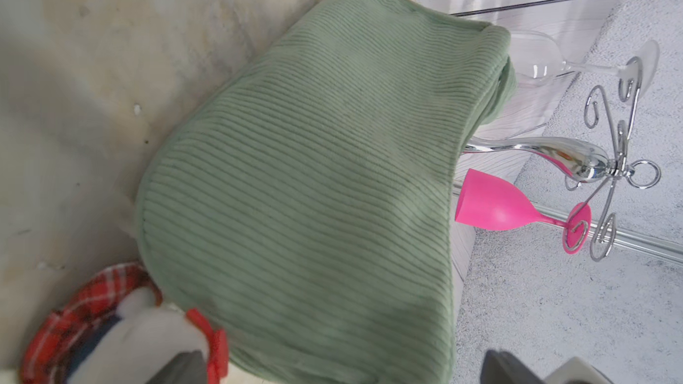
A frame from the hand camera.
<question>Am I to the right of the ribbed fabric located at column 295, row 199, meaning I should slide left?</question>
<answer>yes</answer>
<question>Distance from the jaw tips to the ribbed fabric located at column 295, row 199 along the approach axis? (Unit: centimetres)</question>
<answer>5.4</answer>
